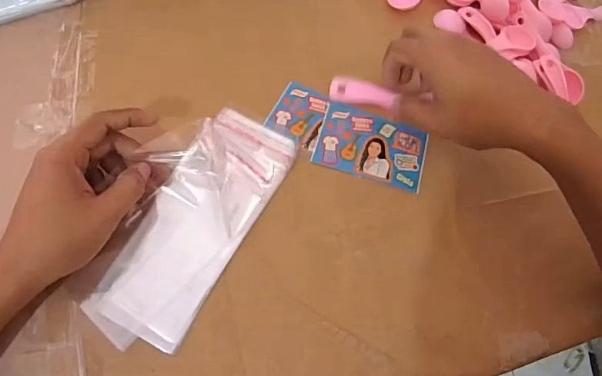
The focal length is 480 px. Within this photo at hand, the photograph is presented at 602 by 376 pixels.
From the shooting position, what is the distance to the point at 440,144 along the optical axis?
39.4cm

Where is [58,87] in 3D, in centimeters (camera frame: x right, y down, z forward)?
(-22.3, -9.3, 39.1)

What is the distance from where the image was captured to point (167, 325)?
319mm

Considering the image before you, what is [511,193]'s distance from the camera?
14.84 inches

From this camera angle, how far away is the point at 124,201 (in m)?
0.31

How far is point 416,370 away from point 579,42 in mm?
406

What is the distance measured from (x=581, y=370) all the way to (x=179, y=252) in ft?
4.22

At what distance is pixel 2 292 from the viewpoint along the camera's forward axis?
262 mm

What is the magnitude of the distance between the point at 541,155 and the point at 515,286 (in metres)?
0.11

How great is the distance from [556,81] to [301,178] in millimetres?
269

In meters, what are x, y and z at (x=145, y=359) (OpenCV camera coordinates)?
(-0.108, 0.124, 0.310)

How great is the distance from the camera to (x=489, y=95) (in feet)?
0.98

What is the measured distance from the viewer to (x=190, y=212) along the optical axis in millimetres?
348

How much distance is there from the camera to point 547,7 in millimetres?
455

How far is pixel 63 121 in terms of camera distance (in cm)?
37.8

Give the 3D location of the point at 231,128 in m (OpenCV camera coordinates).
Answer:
(-0.056, -0.048, 0.379)
